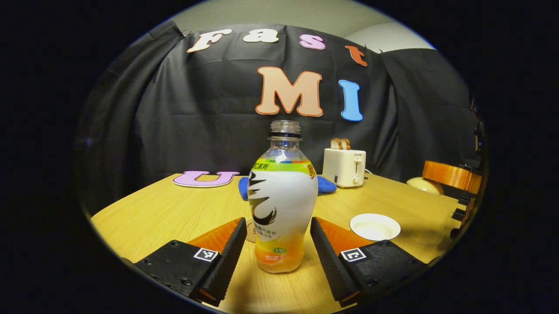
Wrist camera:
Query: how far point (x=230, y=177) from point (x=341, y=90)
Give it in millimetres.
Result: 875
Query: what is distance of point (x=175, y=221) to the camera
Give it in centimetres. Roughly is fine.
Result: 22
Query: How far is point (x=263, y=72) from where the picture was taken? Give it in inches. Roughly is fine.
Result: 25
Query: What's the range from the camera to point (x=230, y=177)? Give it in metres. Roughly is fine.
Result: 0.64
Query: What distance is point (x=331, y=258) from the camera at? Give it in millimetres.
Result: 65
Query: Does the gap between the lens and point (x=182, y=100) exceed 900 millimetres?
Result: No.
